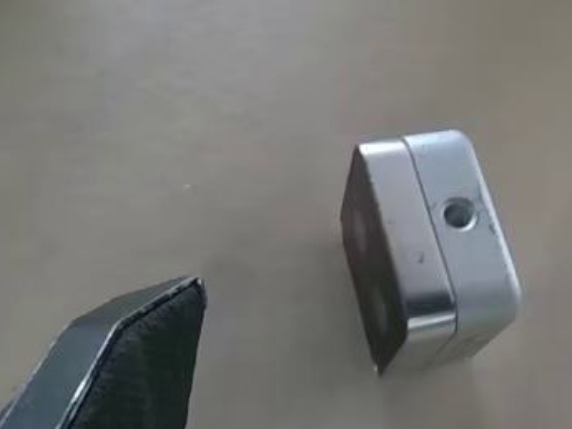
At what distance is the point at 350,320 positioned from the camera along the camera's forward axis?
0.466ft

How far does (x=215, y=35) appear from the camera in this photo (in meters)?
0.176

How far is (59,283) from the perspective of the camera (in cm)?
14.4

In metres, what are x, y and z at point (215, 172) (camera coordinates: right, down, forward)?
(-0.016, -0.010, 0.158)

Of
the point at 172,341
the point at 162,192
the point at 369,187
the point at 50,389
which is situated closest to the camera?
the point at 50,389

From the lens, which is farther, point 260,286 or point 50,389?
point 260,286

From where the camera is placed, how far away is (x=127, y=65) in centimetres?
17.1

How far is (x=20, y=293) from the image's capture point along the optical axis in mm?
143

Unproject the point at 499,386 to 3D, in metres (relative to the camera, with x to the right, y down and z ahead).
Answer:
(0.045, 0.036, 0.132)

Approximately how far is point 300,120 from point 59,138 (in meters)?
0.056

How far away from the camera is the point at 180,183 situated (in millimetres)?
157

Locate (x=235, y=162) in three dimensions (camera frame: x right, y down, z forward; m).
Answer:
(-0.012, -0.012, 0.159)

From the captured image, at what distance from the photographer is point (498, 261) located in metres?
0.117

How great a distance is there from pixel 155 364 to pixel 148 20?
0.388 feet

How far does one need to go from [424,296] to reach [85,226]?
0.078 meters

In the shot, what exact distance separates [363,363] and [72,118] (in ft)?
0.294

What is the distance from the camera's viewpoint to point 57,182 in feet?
0.513

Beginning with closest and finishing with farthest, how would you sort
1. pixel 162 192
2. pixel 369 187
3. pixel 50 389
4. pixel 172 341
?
pixel 50 389, pixel 172 341, pixel 369 187, pixel 162 192

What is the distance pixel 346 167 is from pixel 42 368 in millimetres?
101

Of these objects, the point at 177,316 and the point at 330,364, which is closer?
the point at 177,316

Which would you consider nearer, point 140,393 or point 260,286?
point 140,393

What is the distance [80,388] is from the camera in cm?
6.7
